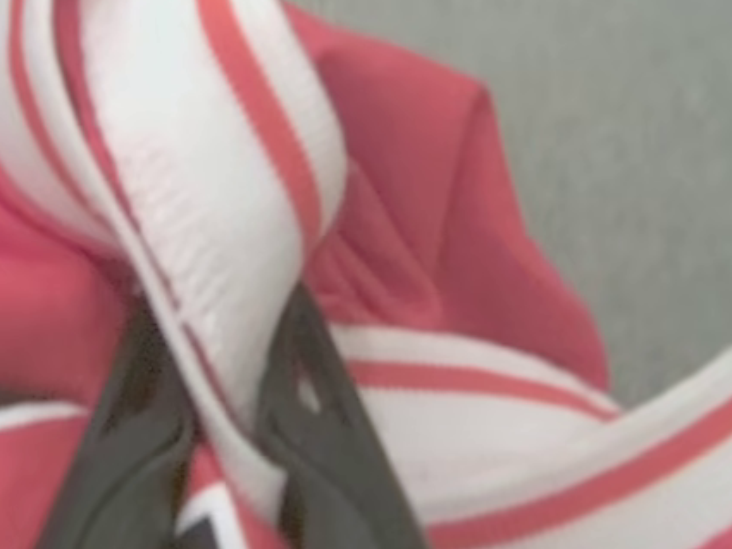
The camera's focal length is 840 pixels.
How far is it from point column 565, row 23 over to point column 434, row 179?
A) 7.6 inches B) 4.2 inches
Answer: B
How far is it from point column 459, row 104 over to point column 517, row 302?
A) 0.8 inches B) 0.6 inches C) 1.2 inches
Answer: C
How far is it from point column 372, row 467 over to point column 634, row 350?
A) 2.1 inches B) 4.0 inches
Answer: B
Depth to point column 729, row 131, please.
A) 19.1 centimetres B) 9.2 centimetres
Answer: A
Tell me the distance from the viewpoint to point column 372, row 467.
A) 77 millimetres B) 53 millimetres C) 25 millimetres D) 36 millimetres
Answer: A
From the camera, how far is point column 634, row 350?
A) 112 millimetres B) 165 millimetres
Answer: B
